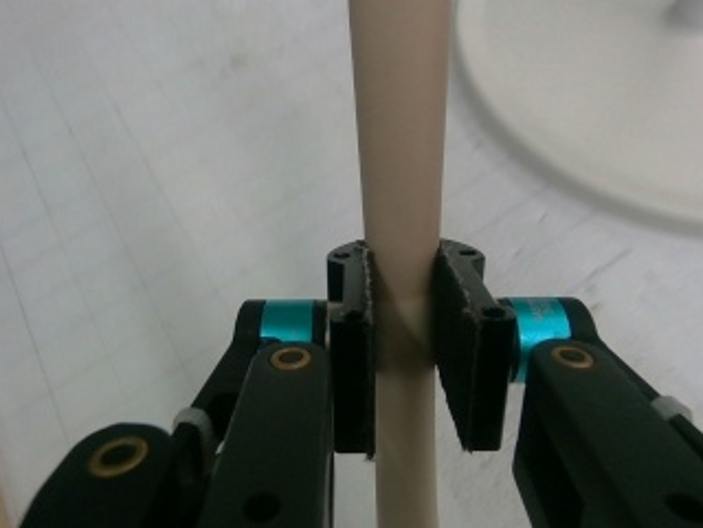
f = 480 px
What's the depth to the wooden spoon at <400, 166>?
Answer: That's 85 millimetres.
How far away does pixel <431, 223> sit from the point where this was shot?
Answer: About 93 millimetres.
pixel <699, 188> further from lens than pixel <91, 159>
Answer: no
